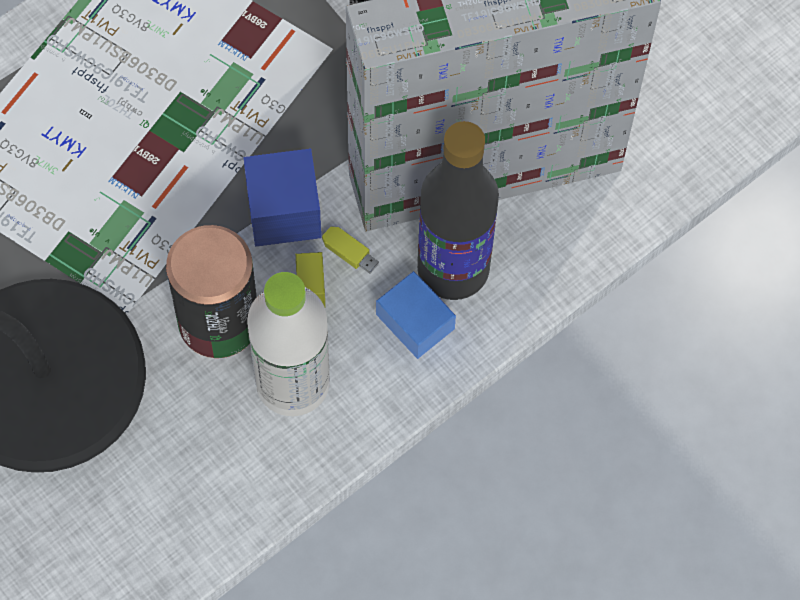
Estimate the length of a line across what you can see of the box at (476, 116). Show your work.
Actual size ~ 23.1 cm
Edges: (348, 116), (633, 116)
Size in pixels = 633 - 348 = 285 px
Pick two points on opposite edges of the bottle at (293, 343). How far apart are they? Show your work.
Actual size ~ 5.7 cm
Edges: (251, 347), (327, 340)
Size in pixels = sqrt((327 - 251)**2 + (347 - 340)**2) = 76 px
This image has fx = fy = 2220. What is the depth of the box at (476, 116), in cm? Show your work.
Depth = focal length * actual size / size in pixels = 2220 * 23.1 / 285 = 179.9 cm
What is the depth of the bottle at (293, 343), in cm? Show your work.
Depth = focal length * actual size / size in pixels = 2220 * 5.7 / 76 = 166.5 cm
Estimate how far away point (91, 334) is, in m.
1.787
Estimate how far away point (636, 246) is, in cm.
184.5
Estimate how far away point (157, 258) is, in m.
1.833
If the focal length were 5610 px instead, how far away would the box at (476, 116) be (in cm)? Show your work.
Depth = focal length * actual size / size in pixels = 5610 * 23.1 / 285 = 454.7 cm
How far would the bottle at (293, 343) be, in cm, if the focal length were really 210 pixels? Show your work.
Depth = focal length * actual size / size in pixels = 210 * 5.7 / 76 = 15.8 cm
